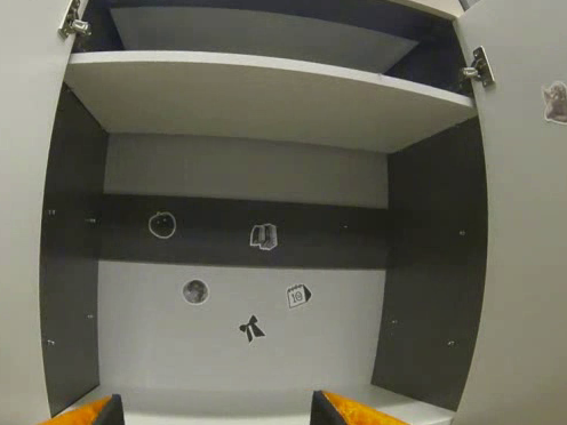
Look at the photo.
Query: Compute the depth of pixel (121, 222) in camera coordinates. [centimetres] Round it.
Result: 55 centimetres
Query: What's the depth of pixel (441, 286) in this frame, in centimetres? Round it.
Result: 48 centimetres
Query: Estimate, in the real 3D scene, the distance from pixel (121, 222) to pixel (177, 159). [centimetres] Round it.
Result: 15 centimetres
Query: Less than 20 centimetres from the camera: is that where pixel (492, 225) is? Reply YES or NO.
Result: NO
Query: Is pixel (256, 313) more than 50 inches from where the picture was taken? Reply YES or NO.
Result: NO
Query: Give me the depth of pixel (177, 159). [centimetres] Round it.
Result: 58 centimetres
